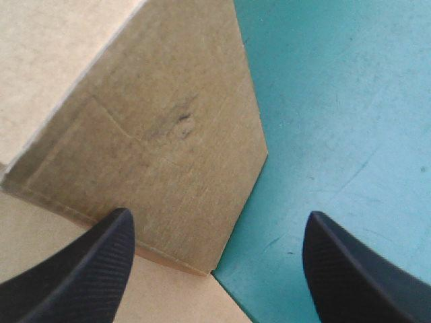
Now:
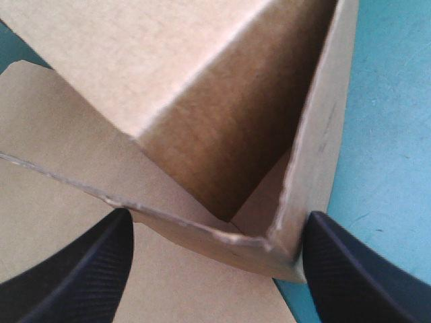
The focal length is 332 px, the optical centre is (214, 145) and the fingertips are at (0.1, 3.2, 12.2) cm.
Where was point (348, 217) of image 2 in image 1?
[262, 241]
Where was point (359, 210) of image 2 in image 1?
[272, 233]
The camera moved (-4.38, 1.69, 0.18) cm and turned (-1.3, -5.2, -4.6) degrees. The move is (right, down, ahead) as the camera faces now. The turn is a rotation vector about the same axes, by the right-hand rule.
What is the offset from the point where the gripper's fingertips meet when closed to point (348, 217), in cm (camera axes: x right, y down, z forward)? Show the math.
Same point in image 1: (262, 241)
Lens distortion: small
With the camera's turn undone = (262, 241) rotated by (1.3, 5.2, 4.6) degrees = (285, 239)
Disparity in x = 285 − 348 = -63 px
Pixels from centre = 285 − 214 = 71 px
Depth = (focal length × move right − pixels from centre × move ahead) / disparity = (332 × (-4.38) − 71 × 0.18) / (-63) = (-1454.16 − 12.78) / (-63) = -1466.94 / (-63) = 23.3 cm
Right of the camera = (x − centre x) × depth / focal length = (348 − 214) × 23.3 / 332 = 9.4 cm
Down from the camera = (y − centre y) × depth / focal length = (217 − 145) × 23.3 / 332 = 5.1 cm
Offset = (right, down, depth) − fingertips = (9.4, 5.1, 23.3) − (0.1, 3.2, 12.2) = (9.3, 1.9, 11.1) cm
Would closing now pinch that exact spot? no
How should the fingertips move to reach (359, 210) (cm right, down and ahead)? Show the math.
Same point in image 1: (272, 233)
Lens distortion: small
With the camera's turn undone = (272, 233) rotated by (1.3, 5.2, 4.6) degrees = (296, 232)
Disparity in x = 296 − 359 = -63 px
Pixels from centre = 296 − 214 = 82 px
Depth = (focal length × move right − pixels from centre × move ahead) / disparity = (332 × (-4.38) − 82 × 0.18) / (-63) = (-1454.16 − 14.76) / (-63) = -1468.92 / (-63) = 23.3 cm
Right of the camera = (x − centre x) × depth / focal length = (359 − 214) × 23.3 / 332 = 10.2 cm
Down from the camera = (y − centre y) × depth / focal length = (210 − 145) × 23.3 / 332 = 4.6 cm
Offset = (right, down, depth) − fingertips = (10.2, 4.6, 23.3) − (0.1, 3.2, 12.2) = (10.1, 1.4, 11.1) cm
Would closing now pinch that exact spot? no
